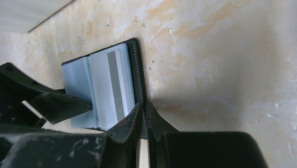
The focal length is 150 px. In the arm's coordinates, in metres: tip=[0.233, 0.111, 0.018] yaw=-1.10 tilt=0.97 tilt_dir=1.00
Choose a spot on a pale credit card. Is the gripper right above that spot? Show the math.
Pale credit card: at (113, 86)
Where the gripper would land: (149, 104)
Error right in the picture ~ -0.040 m
Error up in the picture ~ 0.018 m
Picture right, in the arm's axes = (cos(yaw), sin(yaw)) = (cos(-1.10), sin(-1.10)) = (0.454, -0.891)
Picture up, in the arm's axes = (-sin(yaw), cos(yaw)) = (0.891, 0.454)
Move = error right * picture right + error up * picture up = -0.040 * (0.454, -0.891) + 0.018 * (0.891, 0.454) = (-0.002, 0.044) m
New position = tip + move = (0.233, 0.111) + (-0.002, 0.044) = (0.231, 0.155) m
Distance to move = sqrt((-0.002)**2 + 0.044**2) = 0.044 m
Lined up (within 0.02 m)? 0.044 >= 0.02, so no
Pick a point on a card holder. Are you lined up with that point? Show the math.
Card holder: at (136, 66)
Where the gripper would land: (149, 104)
Error right in the picture ~ -0.010 m
Error up in the picture ~ 0.039 m
Picture right, in the arm's axes = (cos(yaw), sin(yaw)) = (cos(-1.10), sin(-1.10)) = (0.454, -0.891)
Picture up, in the arm's axes = (-sin(yaw), cos(yaw)) = (0.891, 0.454)
Move = error right * picture right + error up * picture up = -0.010 * (0.454, -0.891) + 0.039 * (0.891, 0.454) = (0.030, 0.027) m
New position = tip + move = (0.233, 0.111) + (0.030, 0.027) = (0.263, 0.138) m
Distance to move = sqrt(0.030**2 + 0.027**2) = 0.040 m
Lined up (within 0.02 m)? 0.040 >= 0.02, so no
